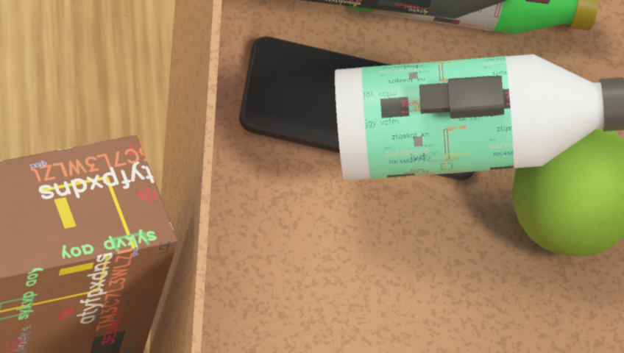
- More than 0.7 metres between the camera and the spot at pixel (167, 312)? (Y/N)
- Y.
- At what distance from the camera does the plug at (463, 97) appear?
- 1.37 metres.
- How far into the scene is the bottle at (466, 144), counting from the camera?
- 1.38 metres.
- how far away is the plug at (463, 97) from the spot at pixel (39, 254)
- 0.28 metres.
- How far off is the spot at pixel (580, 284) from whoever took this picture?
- 1.46 metres.
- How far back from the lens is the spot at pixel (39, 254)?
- 1.20 metres.
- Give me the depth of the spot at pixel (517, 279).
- 1.46 metres.
